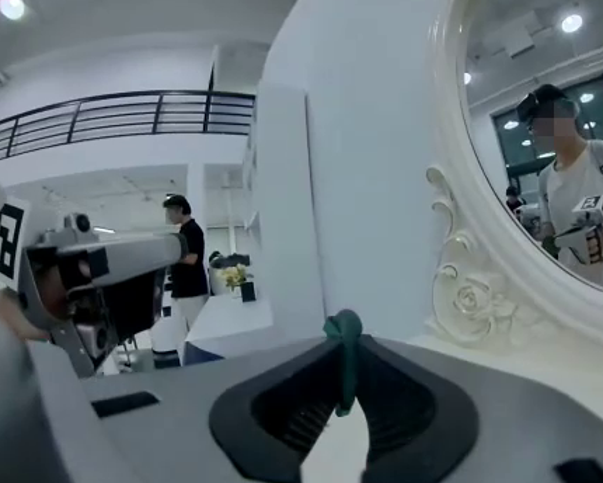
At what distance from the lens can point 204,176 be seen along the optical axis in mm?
3004

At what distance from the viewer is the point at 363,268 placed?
636mm

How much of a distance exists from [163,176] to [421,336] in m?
4.00

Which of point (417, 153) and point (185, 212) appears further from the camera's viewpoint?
point (185, 212)

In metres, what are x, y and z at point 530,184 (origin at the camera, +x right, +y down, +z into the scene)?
(0.323, -0.082, 0.186)

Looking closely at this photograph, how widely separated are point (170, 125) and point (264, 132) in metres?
3.28

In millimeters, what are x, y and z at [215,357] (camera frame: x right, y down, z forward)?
(-334, 424, 749)

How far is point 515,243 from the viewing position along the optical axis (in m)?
0.19

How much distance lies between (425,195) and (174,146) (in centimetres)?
358.3

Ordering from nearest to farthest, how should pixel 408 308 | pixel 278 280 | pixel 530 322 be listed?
pixel 530 322 → pixel 408 308 → pixel 278 280

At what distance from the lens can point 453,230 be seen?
11.44 inches

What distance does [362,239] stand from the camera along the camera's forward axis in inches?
24.81

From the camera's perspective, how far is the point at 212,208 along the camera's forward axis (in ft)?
14.44

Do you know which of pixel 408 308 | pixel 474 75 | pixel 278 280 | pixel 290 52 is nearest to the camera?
pixel 474 75

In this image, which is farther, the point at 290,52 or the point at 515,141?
the point at 290,52

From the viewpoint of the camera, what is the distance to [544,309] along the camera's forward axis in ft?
0.50

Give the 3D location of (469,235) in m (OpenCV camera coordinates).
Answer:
(0.257, -0.008, 0.262)

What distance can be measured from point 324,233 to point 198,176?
108.28 inches

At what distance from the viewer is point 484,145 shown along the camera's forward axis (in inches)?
9.62

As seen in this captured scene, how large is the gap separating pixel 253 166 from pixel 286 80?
2.867 feet

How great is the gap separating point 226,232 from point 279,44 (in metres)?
3.58

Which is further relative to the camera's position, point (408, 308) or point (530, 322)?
point (408, 308)

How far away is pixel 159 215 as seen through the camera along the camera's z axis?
389.7 cm
